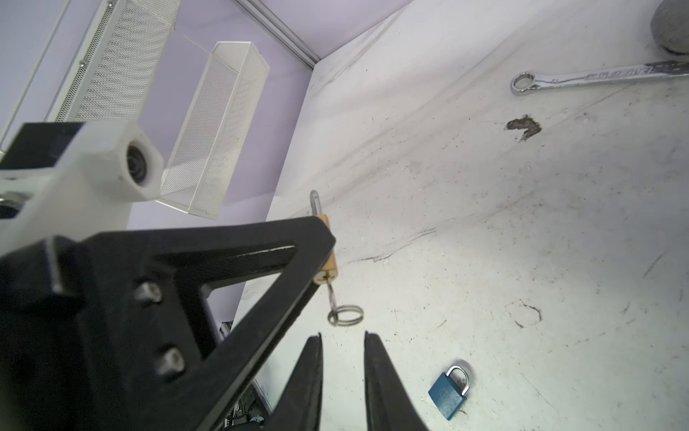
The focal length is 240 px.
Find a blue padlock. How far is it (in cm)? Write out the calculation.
Pixel: (448, 395)
Edge pixels: (437, 407), (466, 369)
Size in the image = sqrt((466 - 437)^2 + (407 - 369)^2) = 48 px
Real size ≈ 4.1 cm
Distance = focal length * real size / size in the image = 240 * 4.1 / 48 = 20.5 cm
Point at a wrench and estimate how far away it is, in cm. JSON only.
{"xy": [529, 81], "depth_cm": 25.1}
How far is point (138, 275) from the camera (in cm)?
7.3
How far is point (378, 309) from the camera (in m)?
0.306
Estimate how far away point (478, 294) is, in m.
0.231
